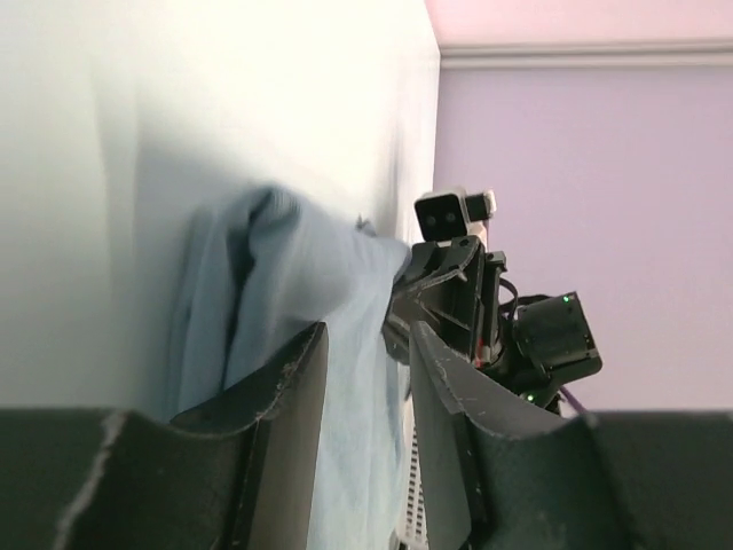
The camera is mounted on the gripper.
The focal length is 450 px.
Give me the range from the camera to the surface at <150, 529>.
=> 41mm
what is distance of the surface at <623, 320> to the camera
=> 761mm
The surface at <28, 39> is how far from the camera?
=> 68mm
